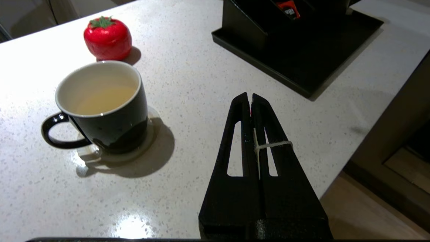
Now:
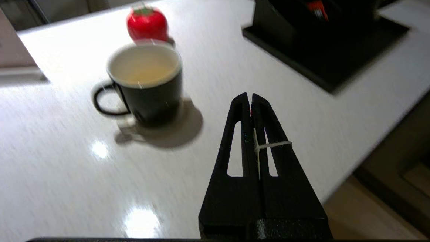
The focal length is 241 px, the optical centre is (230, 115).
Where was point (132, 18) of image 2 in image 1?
[89, 32]
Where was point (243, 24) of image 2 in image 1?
[213, 27]
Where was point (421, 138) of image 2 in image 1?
[401, 126]
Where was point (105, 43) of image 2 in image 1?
[63, 60]
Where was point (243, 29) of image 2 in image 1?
[213, 33]
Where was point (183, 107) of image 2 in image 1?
[152, 127]
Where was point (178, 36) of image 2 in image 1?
[144, 46]
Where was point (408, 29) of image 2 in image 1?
[382, 22]
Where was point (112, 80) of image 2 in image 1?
[62, 111]
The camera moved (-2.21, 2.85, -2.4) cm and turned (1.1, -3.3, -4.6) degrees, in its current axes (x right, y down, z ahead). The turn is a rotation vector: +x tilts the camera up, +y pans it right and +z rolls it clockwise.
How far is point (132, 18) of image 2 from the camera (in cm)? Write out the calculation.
In image 1: (89, 32)
Lens distortion: small
With the camera's turn undone = (89, 32) rotated by (-1.1, 3.3, 4.6) degrees = (114, 29)
Parallax in x = 114 − 132 = -18 px
Pixels from centre = 114 − 230 = -116 px
Depth = (focal length × move right − pixels from centre × move ahead) / parallax = (241 × (-2.21) − (-116) × (-2.4)) / (-18) = (-532.61 − 278.4) / (-18) = -811.01 / (-18) = 45.1 cm
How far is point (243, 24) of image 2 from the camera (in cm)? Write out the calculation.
In image 1: (213, 27)
Lens distortion: small
With the camera's turn undone = (213, 27) rotated by (-1.1, 3.3, 4.6) degrees = (234, 32)
Parallax in x = 234 − 243 = -9 px, too small to triangulate
Estimated depth ≈ 58.5 cm
